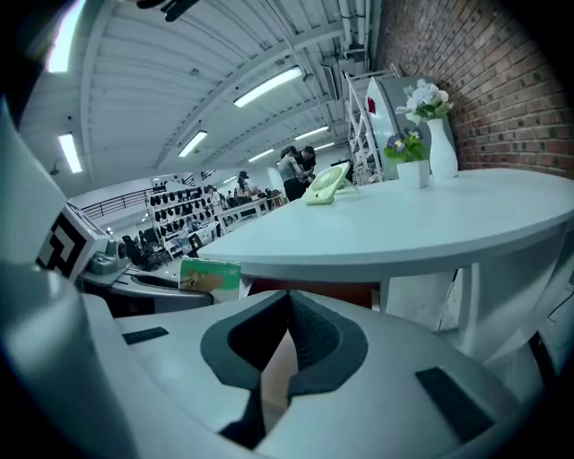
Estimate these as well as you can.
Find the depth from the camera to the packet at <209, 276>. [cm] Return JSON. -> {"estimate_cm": 13.7}
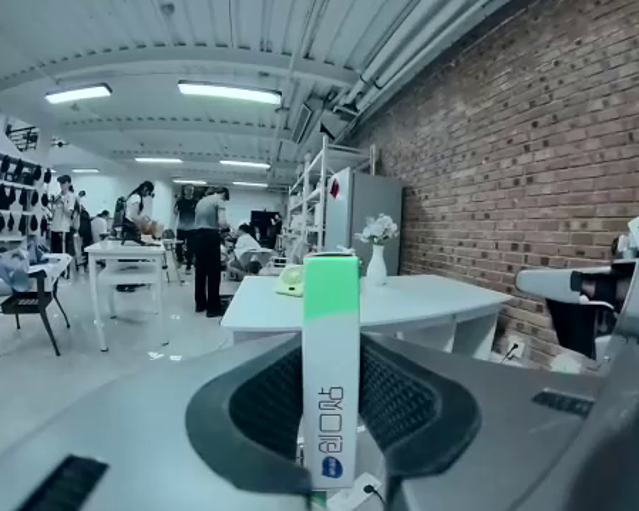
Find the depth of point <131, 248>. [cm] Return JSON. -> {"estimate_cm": 141.1}
